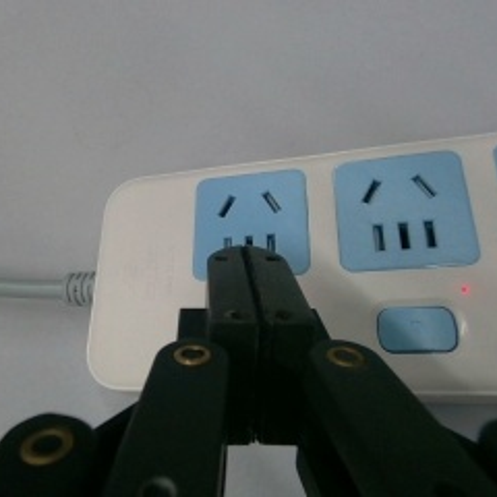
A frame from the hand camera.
(1) Quick one: the end socket or the tiny red light, which is farther out from the camera?
Solution: The end socket
(2) What width must the gripper clear to close on the blue switch button? Answer in m.
Solution: 0.011 m
(3) How far is the blue switch button from me, looking through this camera? Answer in m.
Solution: 0.110 m
